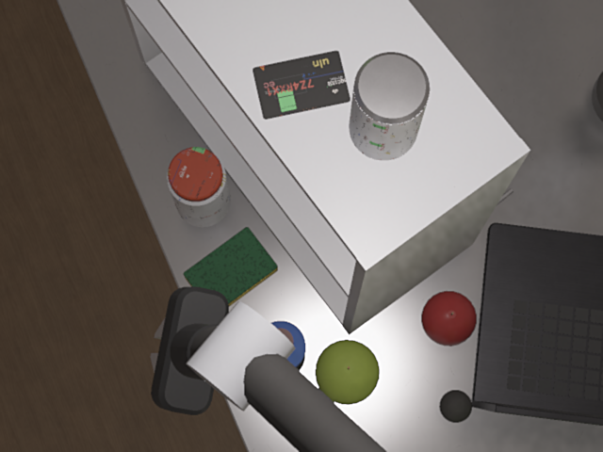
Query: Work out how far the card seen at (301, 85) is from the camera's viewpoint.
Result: 4.1 feet
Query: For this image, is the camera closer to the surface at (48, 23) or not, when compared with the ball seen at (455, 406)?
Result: no
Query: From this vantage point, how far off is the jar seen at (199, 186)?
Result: 5.0 feet
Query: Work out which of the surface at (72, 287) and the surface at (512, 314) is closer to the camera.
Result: the surface at (512, 314)
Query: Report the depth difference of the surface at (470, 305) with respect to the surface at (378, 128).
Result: 1.4 feet
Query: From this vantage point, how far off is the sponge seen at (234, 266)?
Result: 5.3 feet
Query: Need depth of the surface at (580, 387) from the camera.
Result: 5.2 feet
